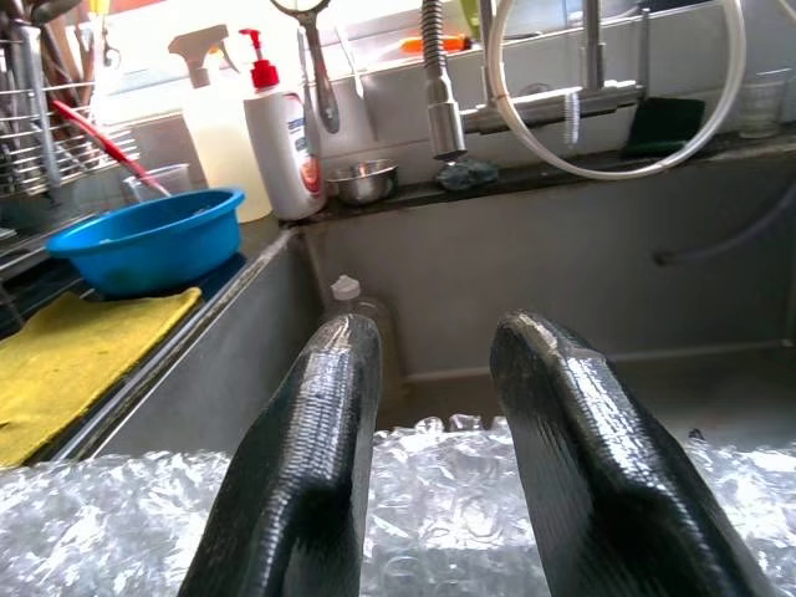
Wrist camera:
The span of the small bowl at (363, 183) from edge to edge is 6.7 centimetres.
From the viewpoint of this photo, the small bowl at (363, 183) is 53.7 centimetres away.
